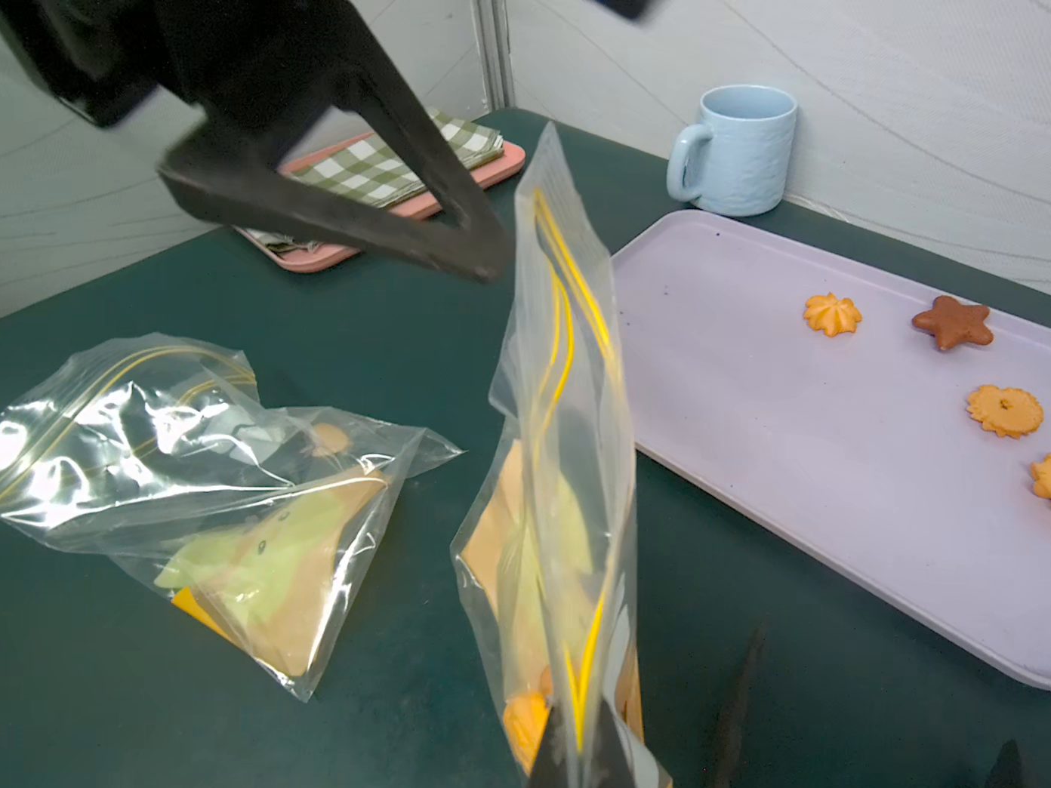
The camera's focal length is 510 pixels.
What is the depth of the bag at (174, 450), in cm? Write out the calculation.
Actual span ≈ 19.3 cm
Opposite edges: (51, 377), (367, 565)
Apparent span = √((367 − 51)² + (565 − 377)²) = 368 px
Distance = focal length × actual span / apparent span = 510 × 19.3 / 368 = 26.7 cm
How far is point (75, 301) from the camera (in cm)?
47.1
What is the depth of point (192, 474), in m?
0.289
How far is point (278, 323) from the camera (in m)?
0.441
